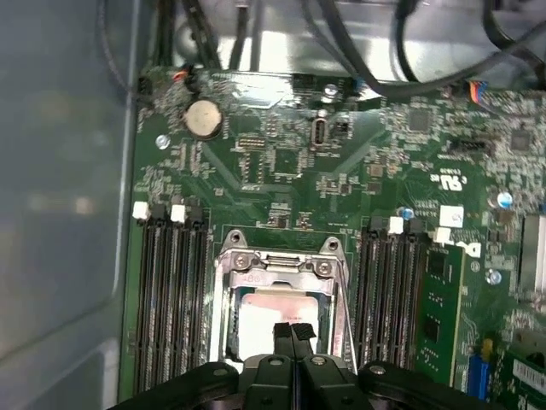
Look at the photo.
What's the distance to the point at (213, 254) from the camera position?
195 mm

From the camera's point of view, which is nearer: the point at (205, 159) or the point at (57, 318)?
The point at (57, 318)

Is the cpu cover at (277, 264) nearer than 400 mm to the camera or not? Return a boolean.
True

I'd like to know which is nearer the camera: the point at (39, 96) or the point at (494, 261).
The point at (39, 96)

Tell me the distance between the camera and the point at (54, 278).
138 mm

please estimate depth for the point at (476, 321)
192 mm

